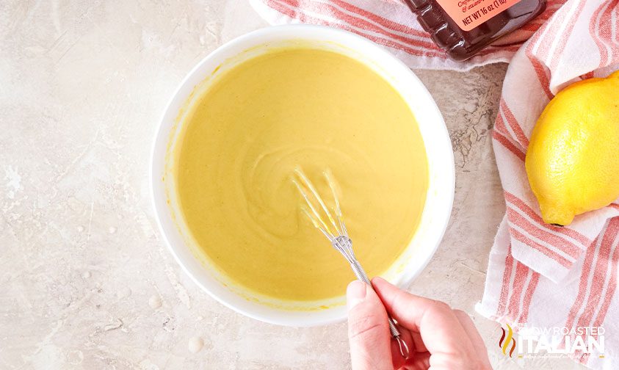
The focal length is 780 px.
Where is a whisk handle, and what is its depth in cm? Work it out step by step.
Position in the image: (368, 283)
Opposite edges: (353, 260), (407, 349)
Size in pixels = √((407 - 353)² + (349 - 260)²) = 104 px
Real size ≈ 5.6 cm
Depth = focal length · real size / size in pixels = 780 · 5.6 / 104 = 42.0 cm
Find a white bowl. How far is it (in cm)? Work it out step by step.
Position in the image: (375, 62)
Opposite edges: (159, 227), (439, 113)
Size in pixels = √((439 - 159)² + (227 - 113)²) = 302 px
Real size ≈ 17.1 cm
Depth = focal length · real size / size in pixels = 780 · 17.1 / 302 = 44.2 cm
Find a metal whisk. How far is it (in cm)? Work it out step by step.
Position in the image: (338, 236)
Opposite edges: (298, 168), (408, 354)
Size in pixels = √((408 - 298)² + (354 - 168)²) = 216 px
Real size ≈ 12.4 cm
Depth = focal length · real size / size in pixels = 780 · 12.4 / 216 = 44.8 cm
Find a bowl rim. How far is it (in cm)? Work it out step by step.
Position in the image: (156, 178)
Opposite edges: (239, 313), (354, 33)
Size in pixels = √((354 - 239)² + (313 - 33)²) = 303 px
Real size ≈ 16.9 cm
Depth = focal length · real size / size in pixels = 780 · 16.9 / 303 = 43.5 cm
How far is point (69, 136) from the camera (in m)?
0.468
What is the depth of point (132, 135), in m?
0.467
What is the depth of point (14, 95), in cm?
46.7
